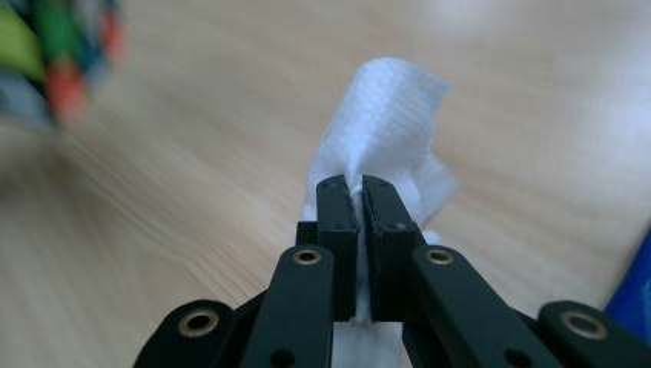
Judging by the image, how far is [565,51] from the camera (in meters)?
0.20

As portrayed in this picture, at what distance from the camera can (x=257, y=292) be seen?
0.444 ft

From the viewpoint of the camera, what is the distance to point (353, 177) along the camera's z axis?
10.8 centimetres

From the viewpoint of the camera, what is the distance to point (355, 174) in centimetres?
10.9

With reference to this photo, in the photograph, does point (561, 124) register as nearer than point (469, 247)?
No

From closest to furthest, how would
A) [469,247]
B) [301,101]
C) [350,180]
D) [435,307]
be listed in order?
[435,307] < [350,180] < [469,247] < [301,101]

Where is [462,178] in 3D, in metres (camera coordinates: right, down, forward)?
(0.063, -0.002, 0.153)

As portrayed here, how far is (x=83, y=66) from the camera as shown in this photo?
0.344 ft

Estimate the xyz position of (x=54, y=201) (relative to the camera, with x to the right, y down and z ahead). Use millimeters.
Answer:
(-152, 10, 187)

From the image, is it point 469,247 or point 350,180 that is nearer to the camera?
point 350,180

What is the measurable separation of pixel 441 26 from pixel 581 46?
83mm

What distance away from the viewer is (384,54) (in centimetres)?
22.1

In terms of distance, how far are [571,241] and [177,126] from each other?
0.701ft

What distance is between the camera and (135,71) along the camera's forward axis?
0.26 metres

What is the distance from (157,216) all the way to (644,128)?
23.7 cm

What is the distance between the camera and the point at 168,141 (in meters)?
0.20

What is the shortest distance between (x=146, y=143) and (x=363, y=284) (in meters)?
0.18
